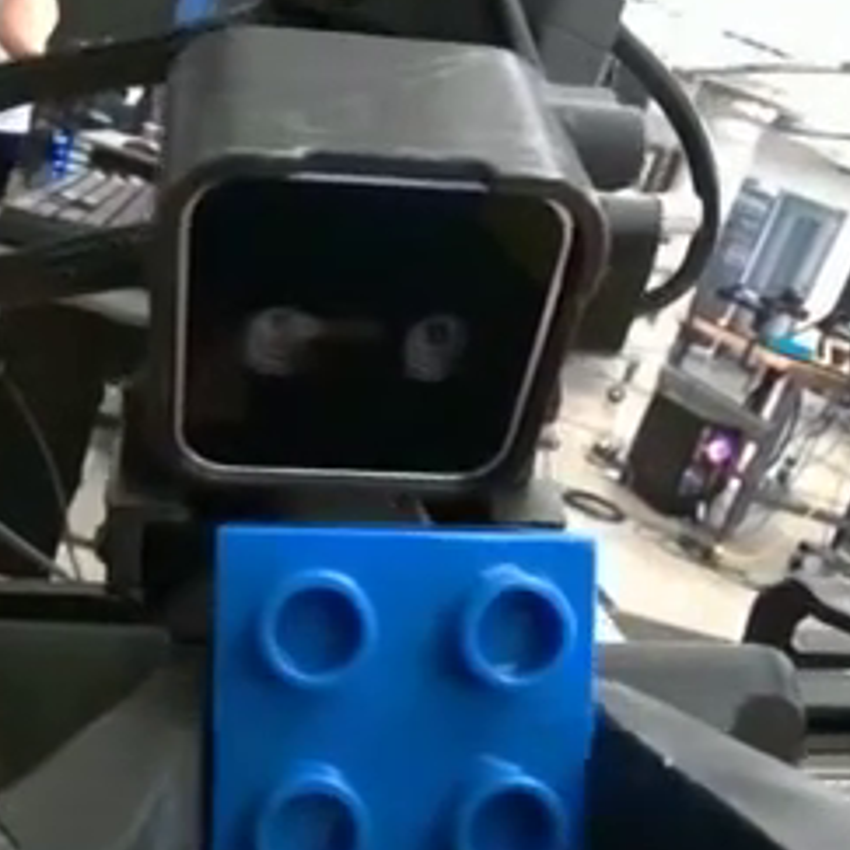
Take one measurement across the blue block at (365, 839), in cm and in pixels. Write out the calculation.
Actual span ≈ 3.1 cm
Edge pixels: (211, 837), (582, 843)
Apparent span = √((582 - 211)² + (843 - 837)²) = 371 px
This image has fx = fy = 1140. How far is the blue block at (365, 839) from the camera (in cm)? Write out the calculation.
Depth = focal length × actual span / apparent span = 1140 × 3.1 / 371 = 9.5 cm
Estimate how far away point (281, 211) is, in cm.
12.1
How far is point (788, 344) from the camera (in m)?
4.790
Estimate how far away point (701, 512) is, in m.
4.774
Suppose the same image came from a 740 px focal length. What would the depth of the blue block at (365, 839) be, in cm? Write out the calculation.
Depth = focal length × actual span / apparent span = 740 × 3.1 / 371 = 6.2 cm
